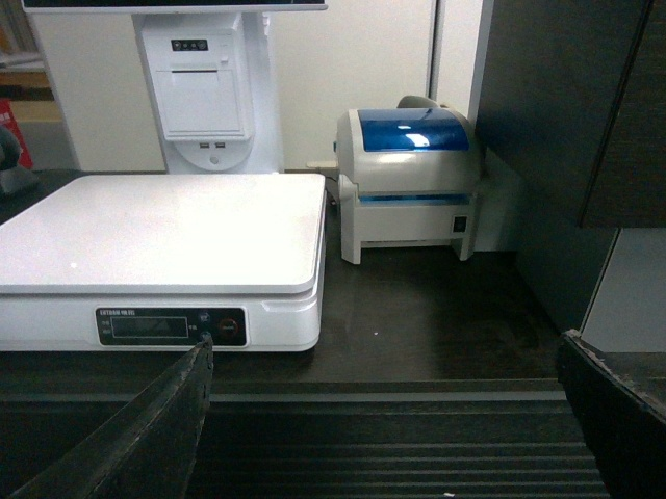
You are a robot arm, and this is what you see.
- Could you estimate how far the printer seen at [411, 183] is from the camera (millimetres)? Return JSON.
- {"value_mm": 497}
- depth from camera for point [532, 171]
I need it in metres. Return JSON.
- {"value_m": 0.363}
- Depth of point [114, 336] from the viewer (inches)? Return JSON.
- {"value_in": 14.4}
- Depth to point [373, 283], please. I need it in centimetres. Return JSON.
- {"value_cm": 52.0}
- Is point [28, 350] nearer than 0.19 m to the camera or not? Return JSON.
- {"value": false}
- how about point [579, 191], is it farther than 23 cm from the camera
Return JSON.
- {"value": true}
